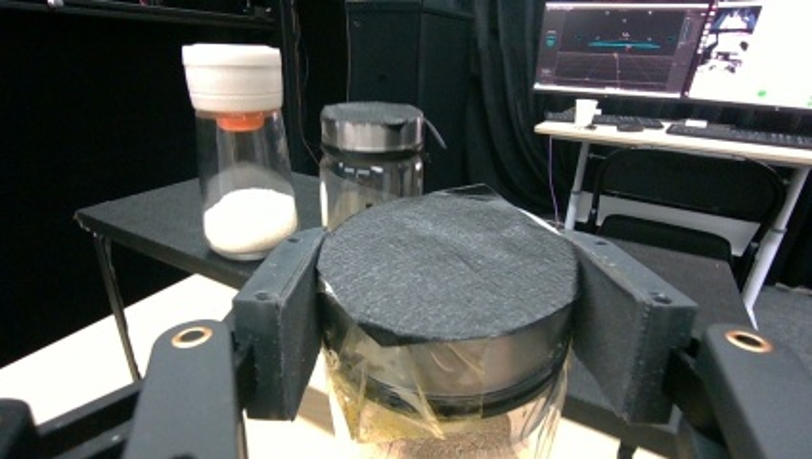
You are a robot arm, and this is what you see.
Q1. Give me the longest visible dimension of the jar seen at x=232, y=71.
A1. Around 0.134 m, longest side.

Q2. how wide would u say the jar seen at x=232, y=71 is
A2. Best guess: 0.054 m.

